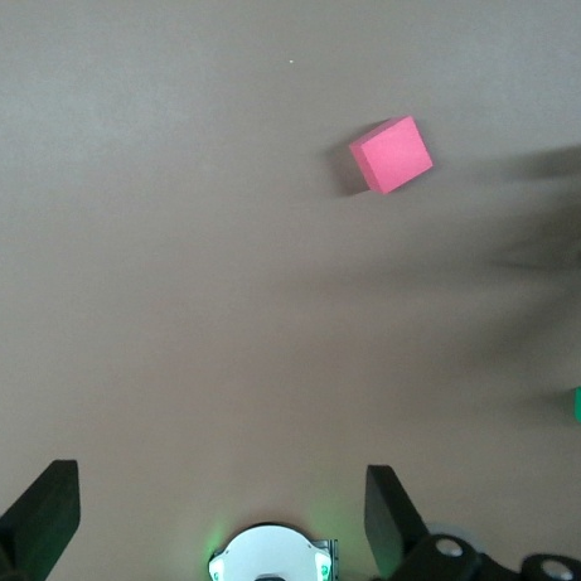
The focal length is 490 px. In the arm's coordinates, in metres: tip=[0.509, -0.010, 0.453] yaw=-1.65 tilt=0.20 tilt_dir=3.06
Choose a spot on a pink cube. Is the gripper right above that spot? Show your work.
Pink cube: at (391, 154)
Going straight down, the gripper lands at: (244, 252)
Error right in the image ≈ 0.157 m
Error up in the image ≈ 0.114 m
Image right, in the arm's axes = (cos(yaw), sin(yaw)) = (cos(-1.65), sin(-1.65)) = (-0.079, -0.997)
Image up, in the arm's axes = (-sin(yaw), cos(yaw)) = (0.997, -0.079)
Move = error right · image right + error up · image up = 0.157 · (-0.079, -0.997) + 0.114 · (0.997, -0.079) = (0.101, -0.166) m
Target = tip + move = (0.509, -0.010) + (0.101, -0.166) = (0.610, -0.176) m
Distance to move = √(0.101² + (-0.166)²) = 0.194 m
Lined up (within 0.02 m)? 0.194 ≥ 0.02, so no
